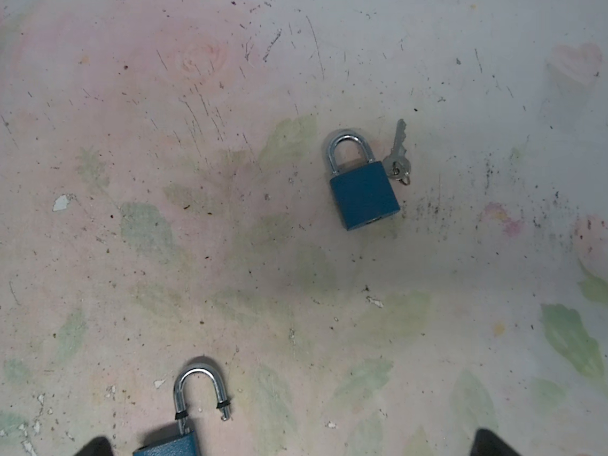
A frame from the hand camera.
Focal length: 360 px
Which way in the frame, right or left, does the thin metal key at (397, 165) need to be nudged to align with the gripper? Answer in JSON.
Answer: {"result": "left"}
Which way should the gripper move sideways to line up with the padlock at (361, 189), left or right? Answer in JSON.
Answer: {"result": "right"}
